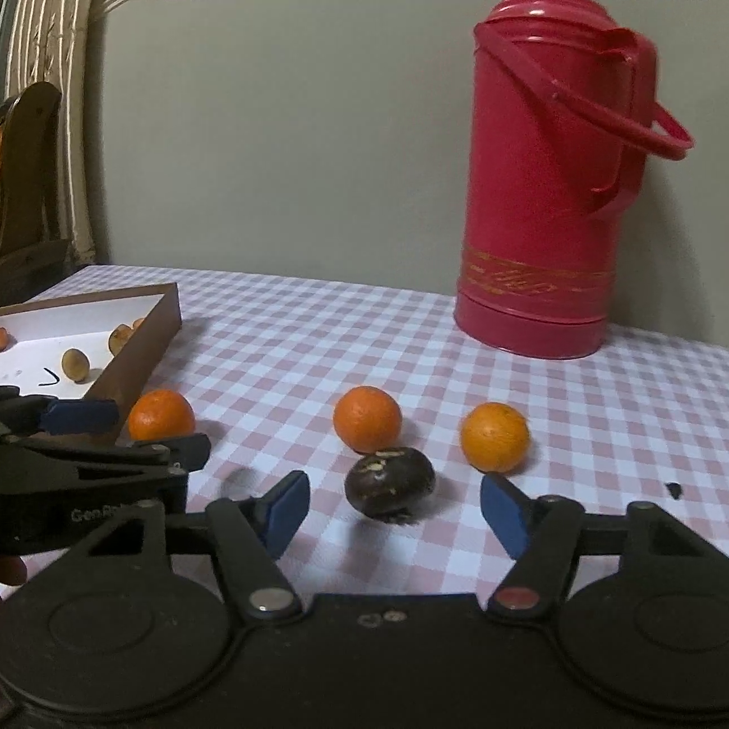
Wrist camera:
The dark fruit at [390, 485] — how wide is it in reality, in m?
0.03

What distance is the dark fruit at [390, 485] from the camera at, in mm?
174

